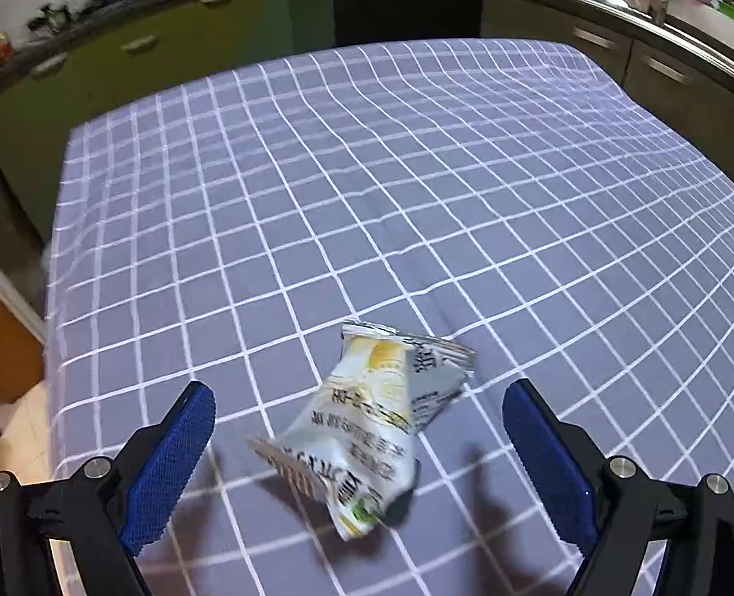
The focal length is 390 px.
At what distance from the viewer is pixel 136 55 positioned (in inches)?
37.52

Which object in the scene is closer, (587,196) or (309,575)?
(309,575)

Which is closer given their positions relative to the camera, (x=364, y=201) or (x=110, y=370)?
(x=110, y=370)

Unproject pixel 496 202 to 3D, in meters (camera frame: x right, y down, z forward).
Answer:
(0.080, -0.058, 0.226)

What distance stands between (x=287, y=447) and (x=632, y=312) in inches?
7.21

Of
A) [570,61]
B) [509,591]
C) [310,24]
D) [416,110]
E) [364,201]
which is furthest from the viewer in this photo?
[310,24]

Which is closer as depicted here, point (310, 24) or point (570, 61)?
point (570, 61)

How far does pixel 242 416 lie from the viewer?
0.477 ft

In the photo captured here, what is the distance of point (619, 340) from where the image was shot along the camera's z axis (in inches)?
6.46

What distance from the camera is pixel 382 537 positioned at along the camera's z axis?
118 mm

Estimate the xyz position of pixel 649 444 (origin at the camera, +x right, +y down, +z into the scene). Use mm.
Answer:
(127, 67, 131)

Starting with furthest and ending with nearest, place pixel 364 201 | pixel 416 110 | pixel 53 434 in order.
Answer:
pixel 416 110, pixel 364 201, pixel 53 434

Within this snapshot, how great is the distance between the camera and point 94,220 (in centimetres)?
22.2

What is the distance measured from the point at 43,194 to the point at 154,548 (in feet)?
4.779

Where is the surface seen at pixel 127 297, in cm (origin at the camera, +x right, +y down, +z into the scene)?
(-12.9, 0.1, 18.1)

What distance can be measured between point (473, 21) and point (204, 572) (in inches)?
45.03

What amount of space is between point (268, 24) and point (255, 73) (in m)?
1.261

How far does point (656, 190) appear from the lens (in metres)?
0.244

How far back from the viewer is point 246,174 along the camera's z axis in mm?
245

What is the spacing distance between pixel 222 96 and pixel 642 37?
0.841 metres

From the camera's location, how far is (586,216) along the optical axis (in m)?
0.220

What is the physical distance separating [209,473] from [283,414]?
3.9cm

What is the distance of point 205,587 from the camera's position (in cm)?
10.2
